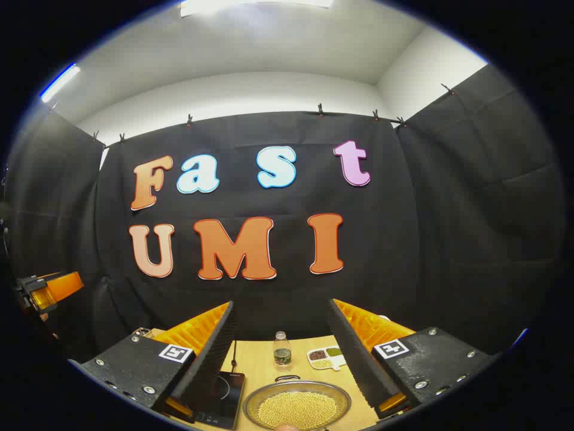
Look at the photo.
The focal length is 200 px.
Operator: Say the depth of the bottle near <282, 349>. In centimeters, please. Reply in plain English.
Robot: The camera is separated from the bottle near <282, 349> by 45.5 cm.
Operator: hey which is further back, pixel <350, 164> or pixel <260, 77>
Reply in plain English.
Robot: For pixel <350, 164> versus pixel <260, 77>, the deeper object is pixel <260, 77>.
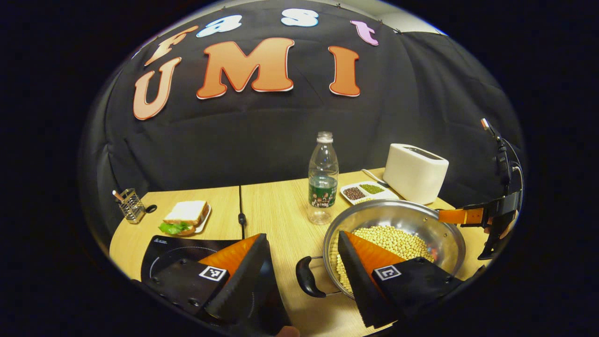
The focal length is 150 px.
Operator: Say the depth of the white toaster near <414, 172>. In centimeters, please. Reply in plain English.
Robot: The camera is separated from the white toaster near <414, 172> by 35.2 cm.
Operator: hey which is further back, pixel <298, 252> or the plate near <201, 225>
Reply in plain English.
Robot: For pixel <298, 252> versus the plate near <201, 225>, the deeper object is the plate near <201, 225>.
